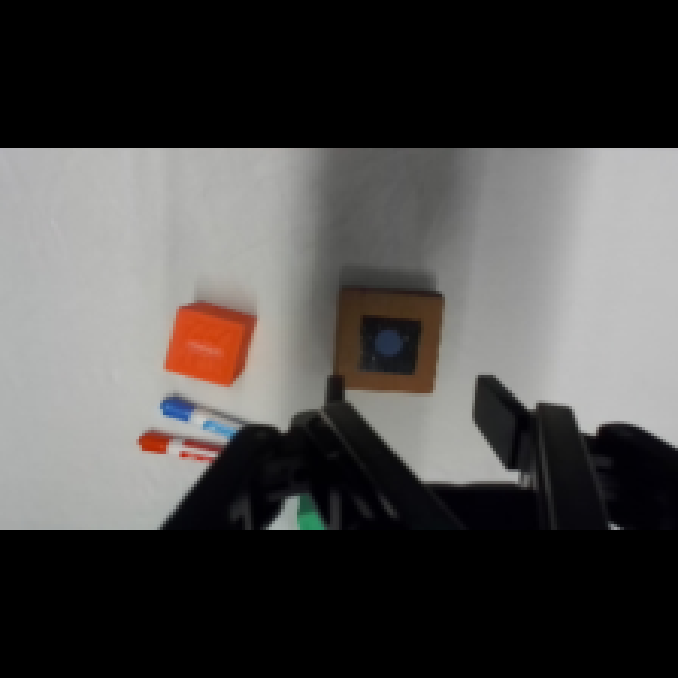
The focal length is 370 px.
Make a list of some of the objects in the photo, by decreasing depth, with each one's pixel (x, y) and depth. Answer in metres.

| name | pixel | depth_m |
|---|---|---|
| red marker | [155, 443] | 0.352 |
| blue marker | [177, 407] | 0.348 |
| brown wooden box | [355, 304] | 0.310 |
| orange box | [210, 343] | 0.301 |

